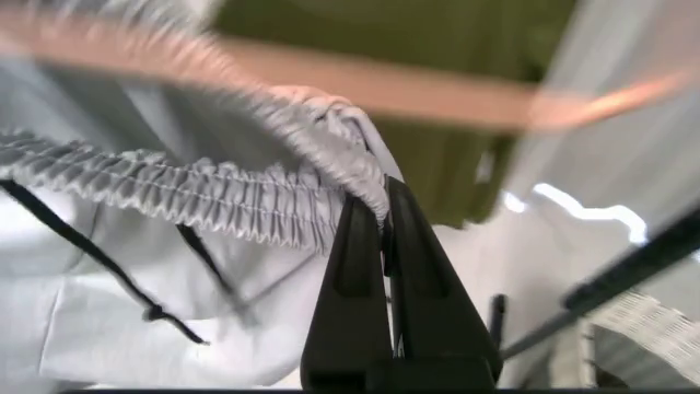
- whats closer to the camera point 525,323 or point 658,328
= point 658,328
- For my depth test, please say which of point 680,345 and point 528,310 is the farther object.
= point 528,310
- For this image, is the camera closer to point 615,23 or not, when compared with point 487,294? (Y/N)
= Y.
